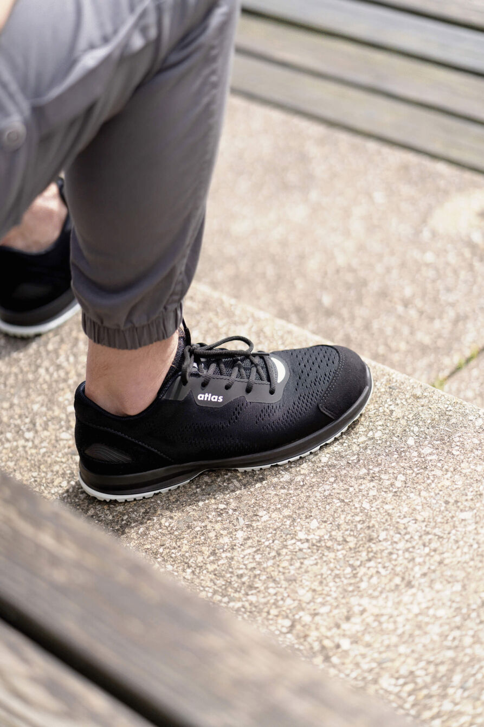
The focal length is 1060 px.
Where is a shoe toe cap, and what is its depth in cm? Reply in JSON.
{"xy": [344, 384], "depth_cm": 104.4}
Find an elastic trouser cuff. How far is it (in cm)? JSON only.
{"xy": [134, 331], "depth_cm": 90.2}
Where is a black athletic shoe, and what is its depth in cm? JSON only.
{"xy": [220, 417], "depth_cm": 100.5}
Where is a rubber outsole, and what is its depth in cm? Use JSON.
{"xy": [208, 467], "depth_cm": 103.2}
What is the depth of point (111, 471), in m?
1.006
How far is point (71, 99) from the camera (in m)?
0.740
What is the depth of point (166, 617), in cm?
69.2
